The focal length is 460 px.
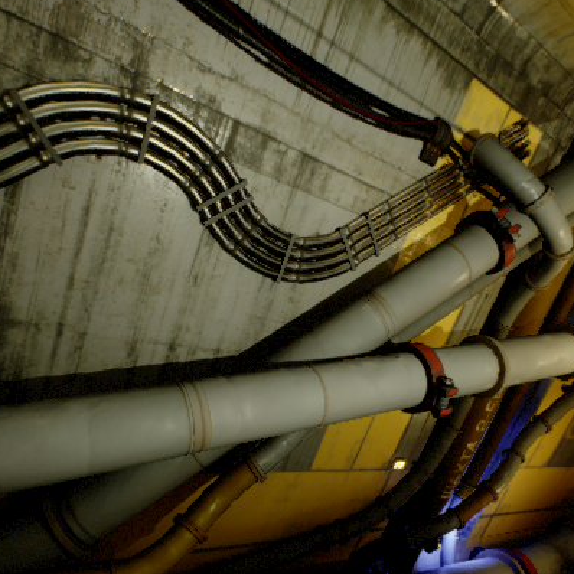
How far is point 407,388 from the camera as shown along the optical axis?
3.77 meters

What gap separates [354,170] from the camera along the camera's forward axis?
434 centimetres

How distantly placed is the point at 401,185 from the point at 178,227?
2.23 m

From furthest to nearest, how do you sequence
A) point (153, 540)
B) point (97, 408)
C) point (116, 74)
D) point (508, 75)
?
point (508, 75) > point (153, 540) > point (116, 74) > point (97, 408)

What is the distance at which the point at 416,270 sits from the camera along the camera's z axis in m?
4.31

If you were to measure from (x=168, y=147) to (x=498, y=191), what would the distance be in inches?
140

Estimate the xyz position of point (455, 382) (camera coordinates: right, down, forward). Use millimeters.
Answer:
(1527, 886, 4044)

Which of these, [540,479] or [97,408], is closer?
[97,408]

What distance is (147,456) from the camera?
2.81 metres

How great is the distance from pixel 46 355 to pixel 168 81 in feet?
7.16

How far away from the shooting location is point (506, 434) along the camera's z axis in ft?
25.1

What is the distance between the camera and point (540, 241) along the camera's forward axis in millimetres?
5308

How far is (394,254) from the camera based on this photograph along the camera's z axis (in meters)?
4.87

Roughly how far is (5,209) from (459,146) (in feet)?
12.9

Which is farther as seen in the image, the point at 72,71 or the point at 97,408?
the point at 72,71

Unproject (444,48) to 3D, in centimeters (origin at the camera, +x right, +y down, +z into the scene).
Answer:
(142, -209, 440)

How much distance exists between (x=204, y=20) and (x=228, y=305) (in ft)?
6.81

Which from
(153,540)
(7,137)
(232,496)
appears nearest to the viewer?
(7,137)

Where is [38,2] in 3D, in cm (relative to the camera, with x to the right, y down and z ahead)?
(-144, -163, 300)

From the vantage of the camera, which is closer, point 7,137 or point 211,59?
point 7,137

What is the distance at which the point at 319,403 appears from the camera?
3.36 meters

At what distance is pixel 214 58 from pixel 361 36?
127 centimetres

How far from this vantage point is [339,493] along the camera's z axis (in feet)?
18.6
